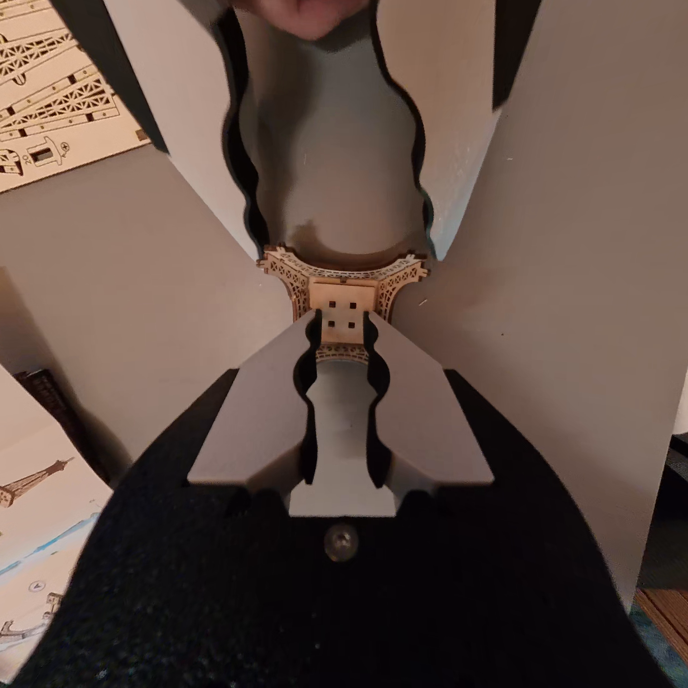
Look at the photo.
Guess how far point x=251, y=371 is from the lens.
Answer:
0.094 m, roughly.
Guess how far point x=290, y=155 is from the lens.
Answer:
0.139 m, roughly.
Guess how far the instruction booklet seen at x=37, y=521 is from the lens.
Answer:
0.172 m, roughly.
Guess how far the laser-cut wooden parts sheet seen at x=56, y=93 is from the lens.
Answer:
0.129 m, roughly.
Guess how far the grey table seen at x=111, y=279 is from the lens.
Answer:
0.160 m, roughly.
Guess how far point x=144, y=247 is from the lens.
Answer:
0.154 m, roughly.
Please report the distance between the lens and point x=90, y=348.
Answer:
Around 0.174 m.
